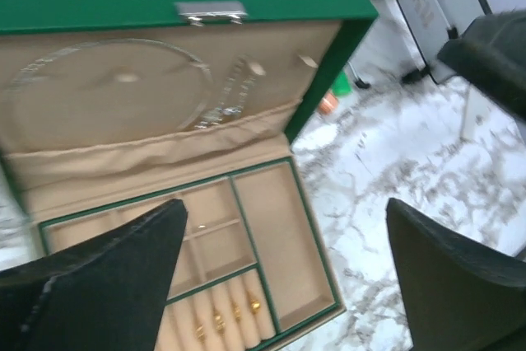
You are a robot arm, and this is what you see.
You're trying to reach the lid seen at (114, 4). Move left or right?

left

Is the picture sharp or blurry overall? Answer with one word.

Blurry

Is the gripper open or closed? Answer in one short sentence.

The gripper is open, with a wide gap between its dark fingers.

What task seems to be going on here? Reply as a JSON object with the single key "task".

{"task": "handling or putting away jewelry in a jewelry box"}

